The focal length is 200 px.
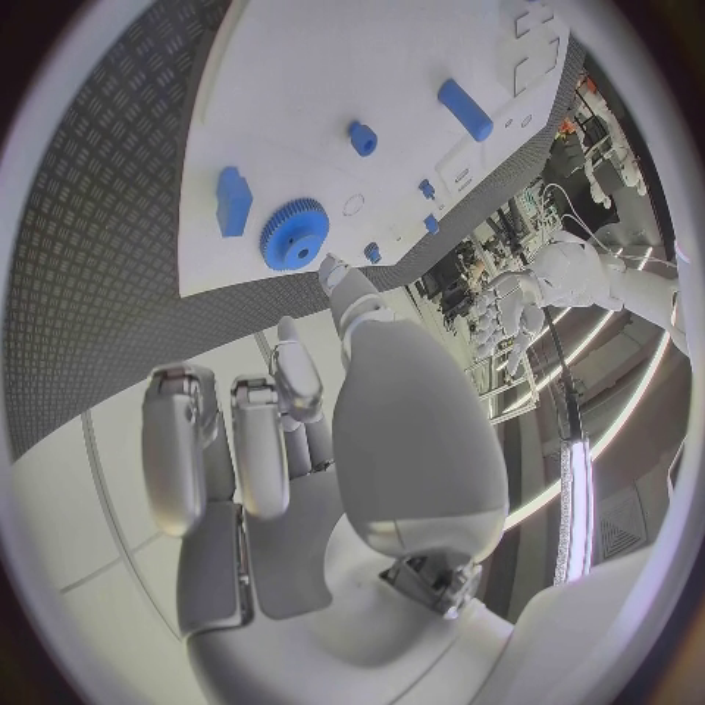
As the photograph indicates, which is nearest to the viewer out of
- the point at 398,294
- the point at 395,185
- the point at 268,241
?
the point at 268,241

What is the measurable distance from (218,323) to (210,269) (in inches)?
3.53

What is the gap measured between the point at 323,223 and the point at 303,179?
0.041 m

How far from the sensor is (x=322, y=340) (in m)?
1.103

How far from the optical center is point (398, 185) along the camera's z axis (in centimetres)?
18.3

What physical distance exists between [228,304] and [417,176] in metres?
0.242

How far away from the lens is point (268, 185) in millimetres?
107

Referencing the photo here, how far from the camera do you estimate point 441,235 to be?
436mm

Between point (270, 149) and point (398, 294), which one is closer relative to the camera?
point (270, 149)

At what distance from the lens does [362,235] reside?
239mm

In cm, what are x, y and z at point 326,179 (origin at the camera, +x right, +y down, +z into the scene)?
(-1.5, -10.8, 13.1)

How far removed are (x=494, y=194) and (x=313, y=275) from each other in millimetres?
487

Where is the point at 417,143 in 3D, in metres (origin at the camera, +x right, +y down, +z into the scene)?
(0.066, -0.154, 0.135)

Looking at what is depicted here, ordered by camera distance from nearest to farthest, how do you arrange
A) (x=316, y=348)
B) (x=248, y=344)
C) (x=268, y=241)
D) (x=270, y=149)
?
(x=270, y=149), (x=268, y=241), (x=248, y=344), (x=316, y=348)

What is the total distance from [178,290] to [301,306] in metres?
0.212

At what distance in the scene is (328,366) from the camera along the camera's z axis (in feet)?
3.590

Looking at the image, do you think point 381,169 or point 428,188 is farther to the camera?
point 428,188

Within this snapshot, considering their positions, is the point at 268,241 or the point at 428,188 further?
the point at 428,188

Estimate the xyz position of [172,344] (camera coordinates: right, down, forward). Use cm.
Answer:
(-19.3, -0.8, 17.1)

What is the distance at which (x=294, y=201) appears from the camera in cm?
13.1

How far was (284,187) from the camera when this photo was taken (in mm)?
116

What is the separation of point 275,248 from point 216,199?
0.060 meters

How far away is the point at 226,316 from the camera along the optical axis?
0.208 meters
